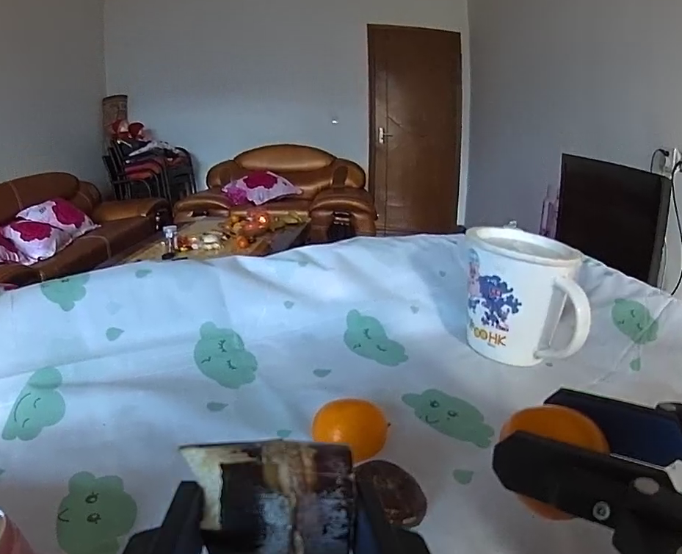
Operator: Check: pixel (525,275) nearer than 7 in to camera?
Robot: No
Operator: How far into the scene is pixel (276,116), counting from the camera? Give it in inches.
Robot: 160
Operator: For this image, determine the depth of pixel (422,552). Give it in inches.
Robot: 3
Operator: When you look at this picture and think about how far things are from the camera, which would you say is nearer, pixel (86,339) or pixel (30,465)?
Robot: pixel (30,465)
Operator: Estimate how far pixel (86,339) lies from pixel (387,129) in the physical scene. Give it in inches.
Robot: 164
